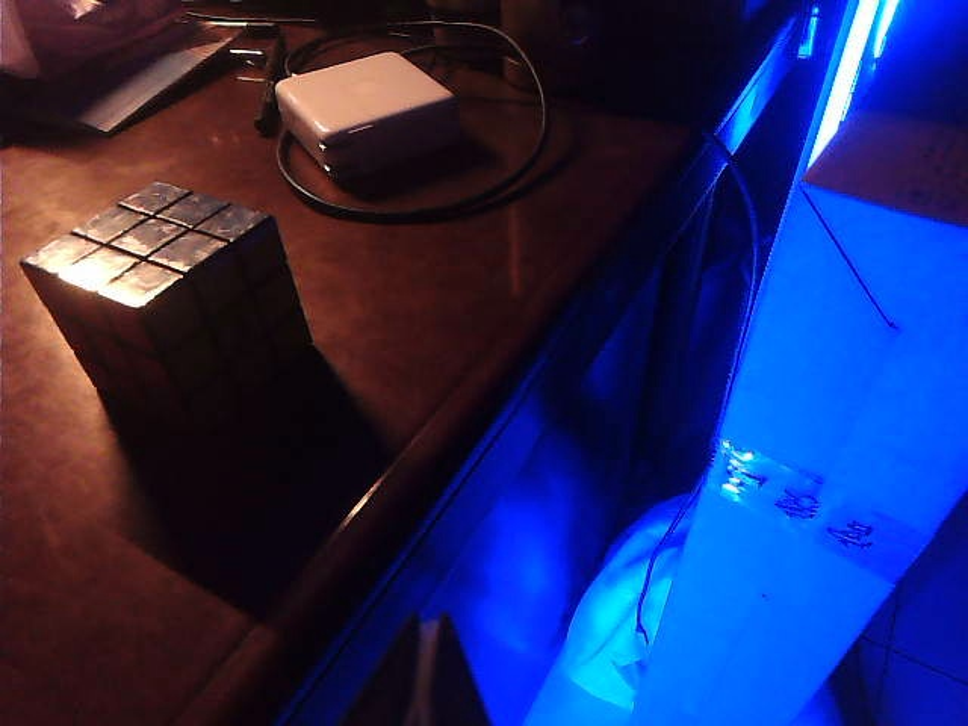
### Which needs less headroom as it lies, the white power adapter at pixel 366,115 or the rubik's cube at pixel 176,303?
white power adapter

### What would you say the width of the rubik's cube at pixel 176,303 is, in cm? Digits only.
8.2

